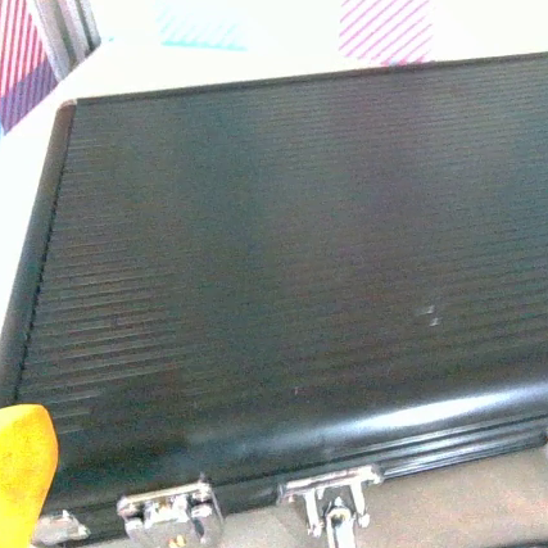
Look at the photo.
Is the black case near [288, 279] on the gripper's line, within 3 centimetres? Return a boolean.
True

